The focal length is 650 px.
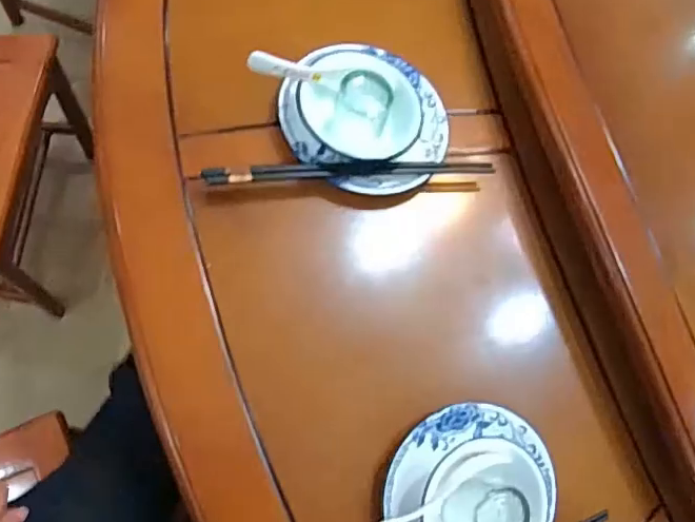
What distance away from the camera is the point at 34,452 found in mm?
737

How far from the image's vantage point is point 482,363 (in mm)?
1015

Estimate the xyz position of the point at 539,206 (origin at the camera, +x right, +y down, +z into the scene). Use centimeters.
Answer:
(19.4, -5.9, 62.4)

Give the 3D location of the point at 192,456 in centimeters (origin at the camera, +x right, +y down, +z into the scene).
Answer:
(-12.1, 15.5, 48.7)

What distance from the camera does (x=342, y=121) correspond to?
1.947 feet

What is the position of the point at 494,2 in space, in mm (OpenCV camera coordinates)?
(172, -273, 640)

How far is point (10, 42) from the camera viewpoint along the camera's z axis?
3.263 feet

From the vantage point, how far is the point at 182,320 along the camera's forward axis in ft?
1.704

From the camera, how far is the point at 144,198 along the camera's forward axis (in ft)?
1.804

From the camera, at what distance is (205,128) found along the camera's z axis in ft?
1.954

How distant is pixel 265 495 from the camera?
19.17 inches

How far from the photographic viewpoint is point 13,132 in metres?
0.918
